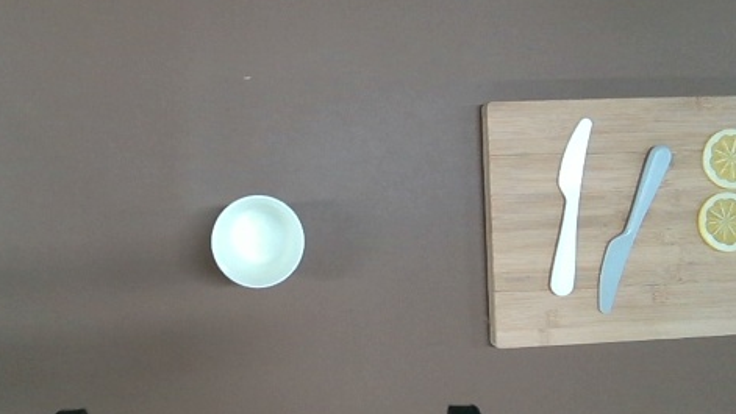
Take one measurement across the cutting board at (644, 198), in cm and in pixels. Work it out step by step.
Real size ≈ 23.6 cm
Edge pixels: (642, 99), (647, 340)
Size in pixels = √((647 − 642)² + (340 − 99)²) = 241 px
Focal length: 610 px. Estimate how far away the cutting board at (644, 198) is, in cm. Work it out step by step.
Distance = focal length × real size / size in pixels = 610 × 23.6 / 241 = 59.7 cm
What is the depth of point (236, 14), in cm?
57.8
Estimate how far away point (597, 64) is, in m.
0.60
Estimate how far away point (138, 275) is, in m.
0.57
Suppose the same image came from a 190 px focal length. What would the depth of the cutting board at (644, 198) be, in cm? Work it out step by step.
Distance = focal length × real size / size in pixels = 190 × 23.6 / 241 = 18.6 cm
